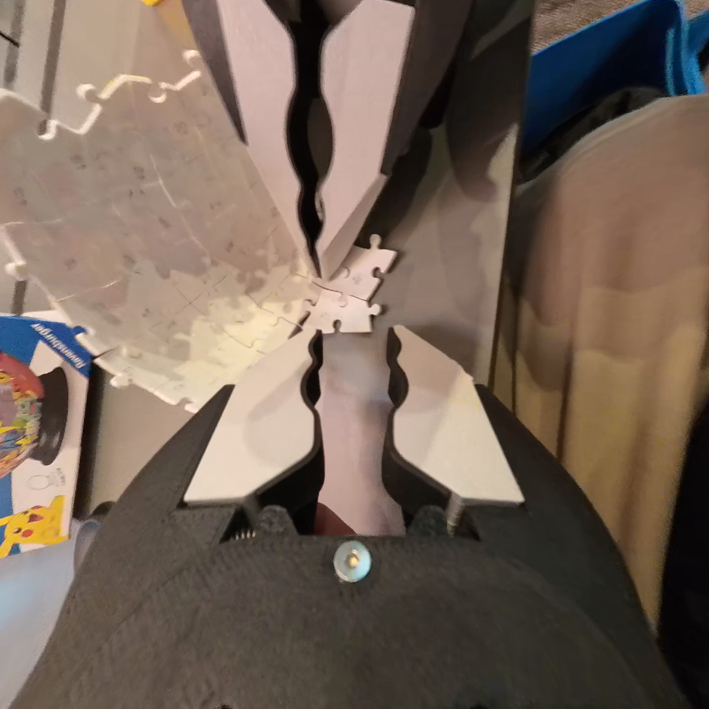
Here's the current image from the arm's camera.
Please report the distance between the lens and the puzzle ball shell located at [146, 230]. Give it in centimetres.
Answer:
13.7 cm
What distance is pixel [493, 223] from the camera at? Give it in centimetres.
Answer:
12.8 cm
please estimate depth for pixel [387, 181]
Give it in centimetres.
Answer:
15.3 cm
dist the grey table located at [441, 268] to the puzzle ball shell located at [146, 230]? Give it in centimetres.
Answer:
13.7 cm
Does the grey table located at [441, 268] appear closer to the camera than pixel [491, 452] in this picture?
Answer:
no
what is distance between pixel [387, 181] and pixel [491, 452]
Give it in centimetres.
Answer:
14.0 cm
